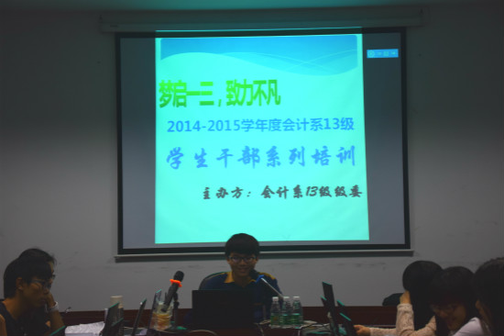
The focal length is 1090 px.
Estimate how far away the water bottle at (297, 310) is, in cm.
605.0
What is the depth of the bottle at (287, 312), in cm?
605.0
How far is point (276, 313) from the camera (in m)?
6.011
